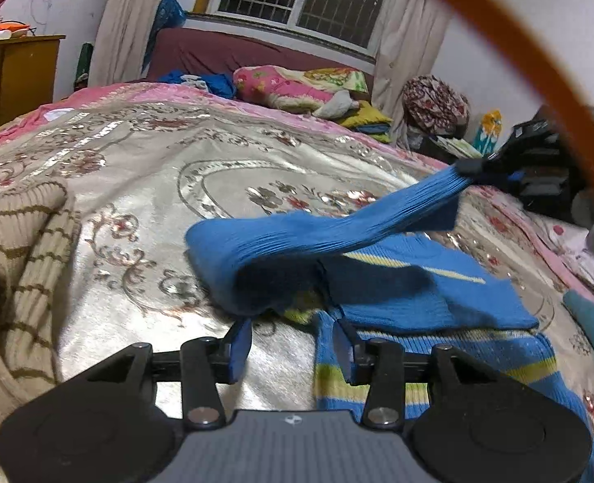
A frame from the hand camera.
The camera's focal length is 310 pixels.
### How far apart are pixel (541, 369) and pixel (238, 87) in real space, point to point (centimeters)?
182.6 centimeters

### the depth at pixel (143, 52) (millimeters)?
1622 millimeters

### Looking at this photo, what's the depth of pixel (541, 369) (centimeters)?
24.3 centimeters

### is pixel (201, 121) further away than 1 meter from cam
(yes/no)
no

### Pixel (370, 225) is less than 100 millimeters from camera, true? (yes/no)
no

